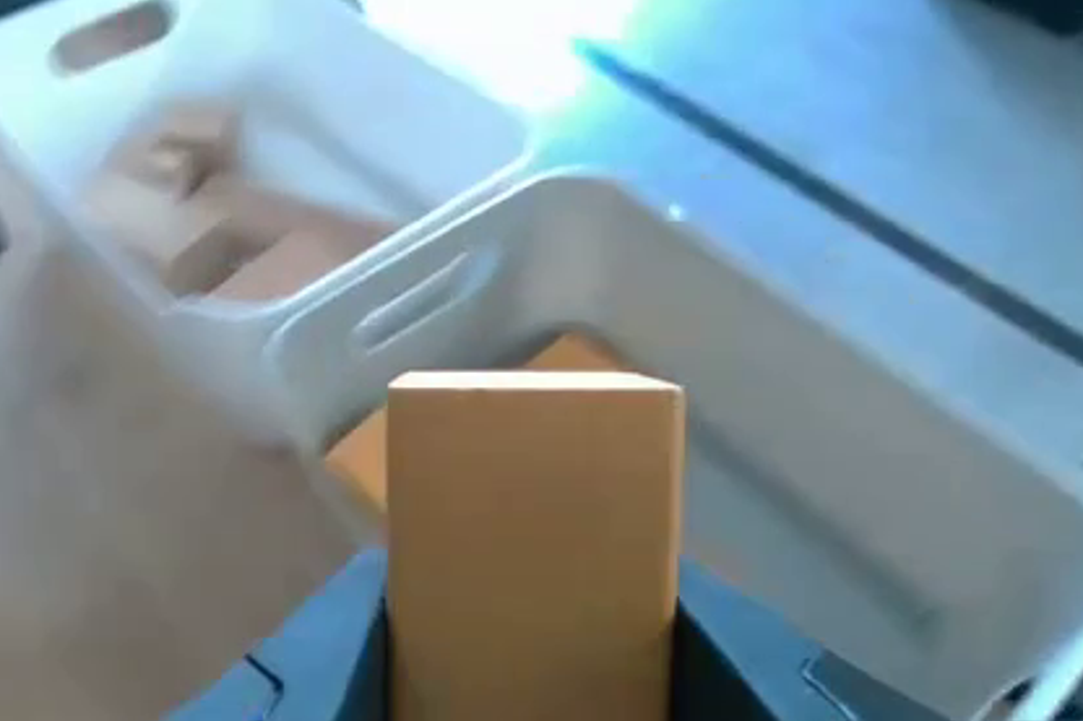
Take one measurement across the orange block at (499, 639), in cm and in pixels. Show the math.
True size ≈ 2.8 cm
Edges: (391, 639), (670, 639)
Size in pixels = 670 − 391 = 279 px
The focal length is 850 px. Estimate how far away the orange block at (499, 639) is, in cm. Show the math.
Depth = focal length × true size / size in pixels = 850 × 2.8 / 279 = 8.5 cm
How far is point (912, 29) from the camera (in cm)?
209.0
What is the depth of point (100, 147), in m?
0.35
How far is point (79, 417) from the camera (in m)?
0.32
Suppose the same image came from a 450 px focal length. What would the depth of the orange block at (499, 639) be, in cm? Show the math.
Depth = focal length × true size / size in pixels = 450 × 2.8 / 279 = 4.5 cm
